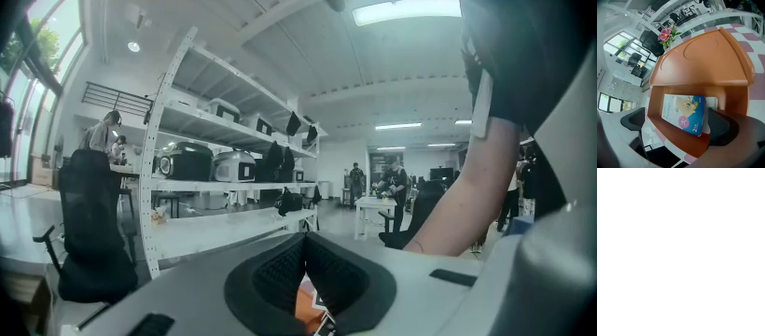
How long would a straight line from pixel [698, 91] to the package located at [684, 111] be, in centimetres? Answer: 6.1
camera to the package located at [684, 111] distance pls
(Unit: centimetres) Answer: 11.2
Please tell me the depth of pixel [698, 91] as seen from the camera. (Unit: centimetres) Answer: 12.5
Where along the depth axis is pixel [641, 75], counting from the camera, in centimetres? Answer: 271.5
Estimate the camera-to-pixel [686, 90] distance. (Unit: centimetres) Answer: 14.6
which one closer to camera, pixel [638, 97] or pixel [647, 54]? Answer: pixel [638, 97]
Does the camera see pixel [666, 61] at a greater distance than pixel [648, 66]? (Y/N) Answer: N
